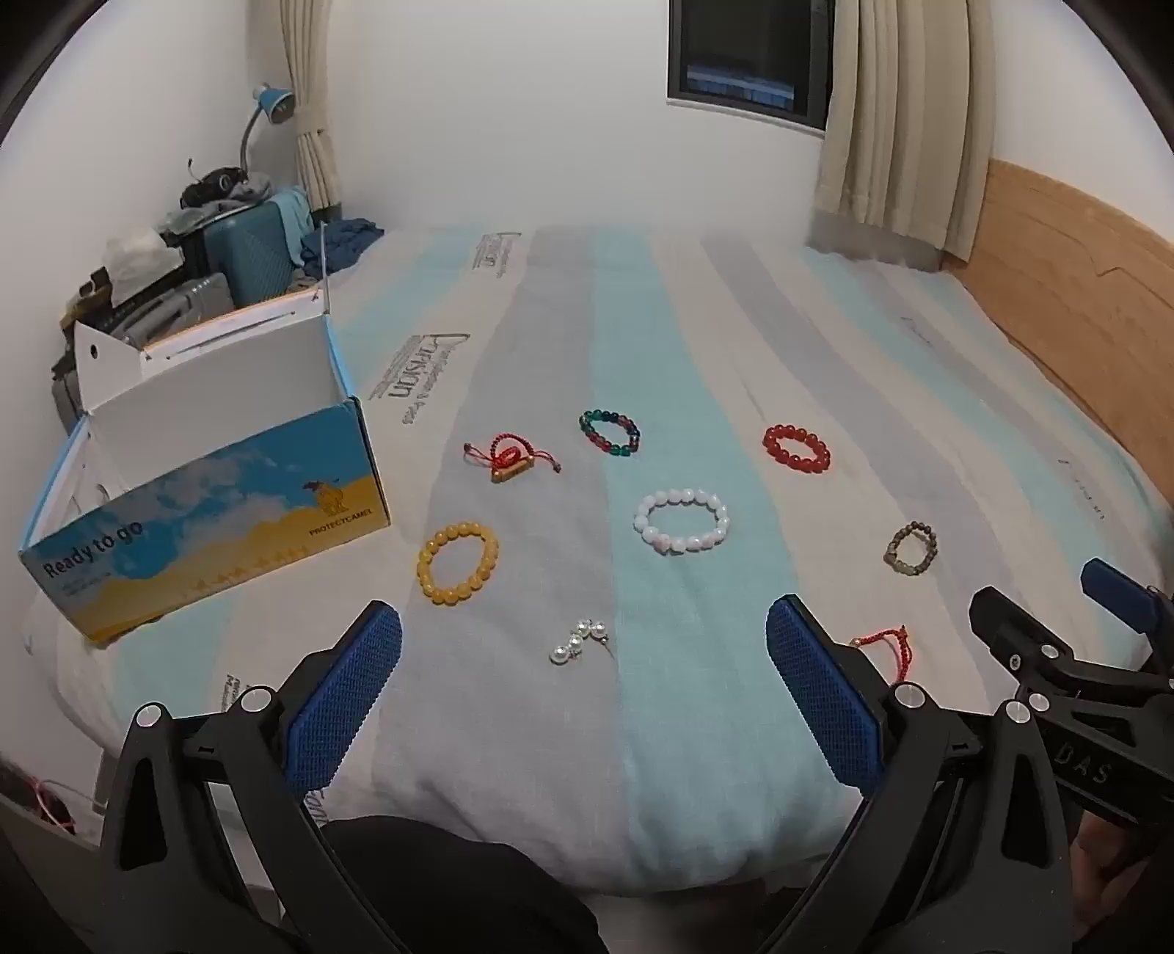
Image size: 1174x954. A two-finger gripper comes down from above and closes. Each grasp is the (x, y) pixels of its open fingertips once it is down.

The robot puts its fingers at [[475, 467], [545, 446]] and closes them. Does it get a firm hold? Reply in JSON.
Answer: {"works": true}

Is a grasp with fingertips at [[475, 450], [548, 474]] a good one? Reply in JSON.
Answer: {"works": true}

